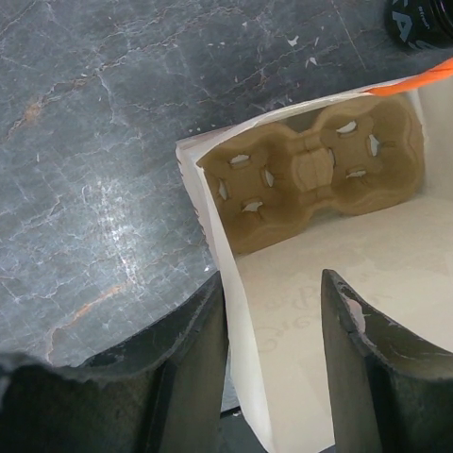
Operator: How far forward until the jaws are level with the brown pulp carrier located at (x=312, y=170)?
A) 0.31 m B) 0.19 m
Robot: B)
Operator: Sideways adjustment for the brown pulp carrier located at (x=312, y=170)?
A) 0.03 m to the left B) 0.03 m to the right
Robot: B)
